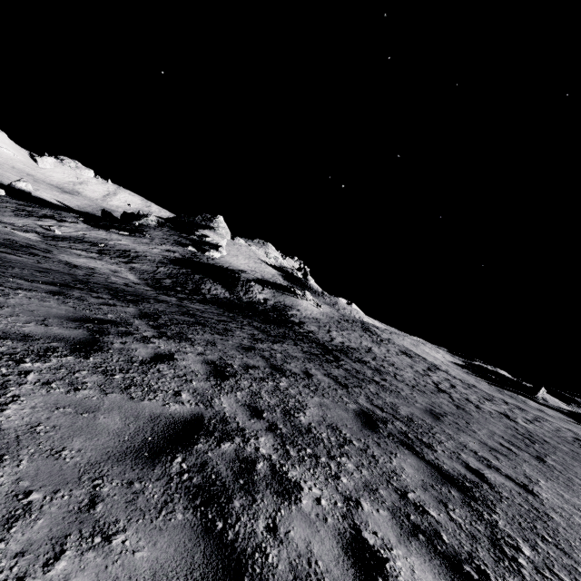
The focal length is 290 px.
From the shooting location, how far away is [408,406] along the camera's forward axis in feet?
28.3

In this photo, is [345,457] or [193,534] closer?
[193,534]

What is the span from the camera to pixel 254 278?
45.5 m

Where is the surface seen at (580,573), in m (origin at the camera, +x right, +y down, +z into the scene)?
(3.16, 3.08, 3.16)

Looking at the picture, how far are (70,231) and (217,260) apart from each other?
24.8m

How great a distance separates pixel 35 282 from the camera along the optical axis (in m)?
7.73

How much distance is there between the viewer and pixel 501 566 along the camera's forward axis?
2783mm

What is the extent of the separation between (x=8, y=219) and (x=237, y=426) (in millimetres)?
40939

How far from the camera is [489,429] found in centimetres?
966

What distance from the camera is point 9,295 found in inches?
220

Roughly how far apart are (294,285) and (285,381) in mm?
67117

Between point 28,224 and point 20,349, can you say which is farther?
point 28,224

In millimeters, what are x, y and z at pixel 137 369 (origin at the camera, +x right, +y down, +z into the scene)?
(-2201, 1130, 4180)

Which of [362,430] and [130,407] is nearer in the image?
[130,407]

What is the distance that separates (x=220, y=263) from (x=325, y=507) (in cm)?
5378

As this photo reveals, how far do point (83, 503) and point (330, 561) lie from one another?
5.57 feet

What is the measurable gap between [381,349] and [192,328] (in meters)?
22.8

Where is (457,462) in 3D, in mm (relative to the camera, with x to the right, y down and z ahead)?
(3045, 3127, 5281)

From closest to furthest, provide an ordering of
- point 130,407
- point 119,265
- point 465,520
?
point 130,407 → point 465,520 → point 119,265

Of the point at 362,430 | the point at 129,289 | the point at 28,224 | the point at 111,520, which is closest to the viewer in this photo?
the point at 111,520

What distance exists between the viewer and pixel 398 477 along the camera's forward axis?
151 inches

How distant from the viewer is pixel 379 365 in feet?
54.1

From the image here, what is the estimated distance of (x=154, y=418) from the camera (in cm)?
306
